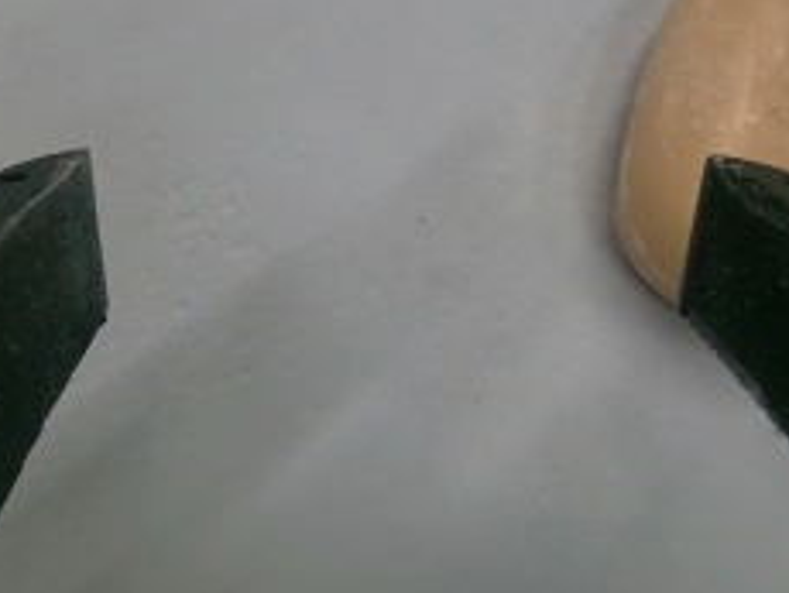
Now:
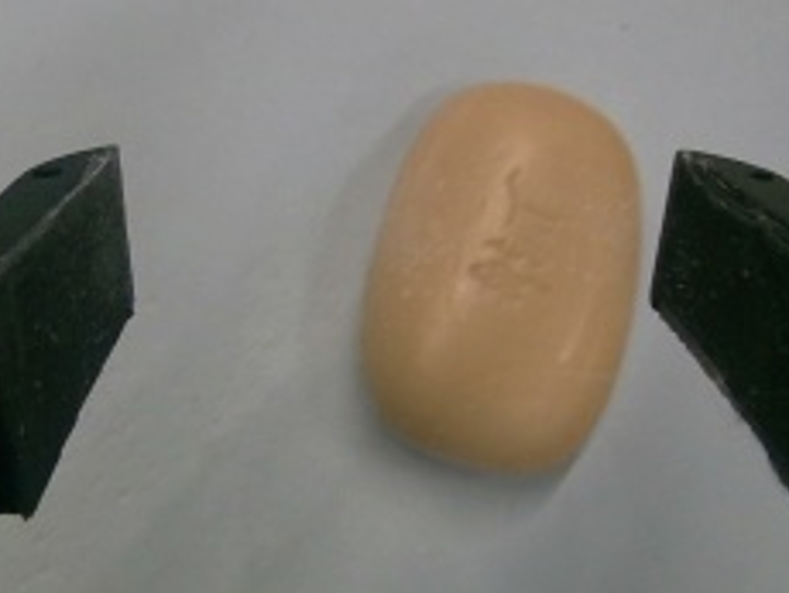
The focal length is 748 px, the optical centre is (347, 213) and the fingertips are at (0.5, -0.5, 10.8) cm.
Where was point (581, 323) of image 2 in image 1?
out of view
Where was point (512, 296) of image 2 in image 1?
out of view
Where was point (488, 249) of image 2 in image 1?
[788, 94]
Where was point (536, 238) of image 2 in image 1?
out of view
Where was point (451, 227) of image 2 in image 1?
[743, 69]
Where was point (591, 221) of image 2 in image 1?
out of view
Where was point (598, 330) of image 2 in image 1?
out of view
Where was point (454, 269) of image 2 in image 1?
[752, 108]
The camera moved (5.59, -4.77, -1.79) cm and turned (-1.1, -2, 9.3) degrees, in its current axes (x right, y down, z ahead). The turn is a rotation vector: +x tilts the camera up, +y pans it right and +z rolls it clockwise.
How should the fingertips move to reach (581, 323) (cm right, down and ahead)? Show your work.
Same point in image 1: out of view, so can't triangulate
Depth by eye ~ 15.4 cm
Right of the camera = (x - centre x) * depth / focal length = (581 - 347) * 15.4 / 748 = 4.8 cm
Down from the camera = (y - centre y) * depth / focal length = (323 - 213) * 15.4 / 748 = 2.3 cm
From the fingertips = (right, down, depth) - fingertips = (4.8, 2.3, 15.4) - (0.5, -0.5, 10.8) = (4.3, 2.8, 4.6) cm
Between the fingers? no
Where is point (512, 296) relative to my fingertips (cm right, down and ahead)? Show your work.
Same point in image 1: out of view, so can't triangulate
Depth by eye ~ 15.5 cm
Right of the camera = (x - centre x) * depth / focal length = (512 - 347) * 15.5 / 748 = 3.4 cm
Down from the camera = (y - centre y) * depth / focal length = (296 - 213) * 15.5 / 748 = 1.7 cm
From the fingertips = (right, down, depth) - fingertips = (3.4, 1.7, 15.5) - (0.5, -0.5, 10.8) = (2.9, 2.2, 4.7) cm
Between the fingers? no
